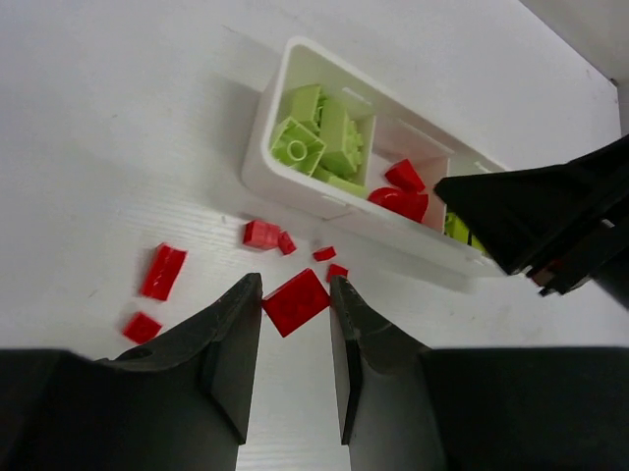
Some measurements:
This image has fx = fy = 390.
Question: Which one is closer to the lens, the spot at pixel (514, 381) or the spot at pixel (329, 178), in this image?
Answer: The spot at pixel (514, 381)

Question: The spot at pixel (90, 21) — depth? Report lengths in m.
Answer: 0.239 m

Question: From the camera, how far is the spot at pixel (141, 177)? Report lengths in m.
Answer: 0.242 m

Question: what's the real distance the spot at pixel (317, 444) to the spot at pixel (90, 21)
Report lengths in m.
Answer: 0.324 m

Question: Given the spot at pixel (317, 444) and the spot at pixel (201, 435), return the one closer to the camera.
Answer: The spot at pixel (201, 435)

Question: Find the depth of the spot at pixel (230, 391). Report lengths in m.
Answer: 0.098 m

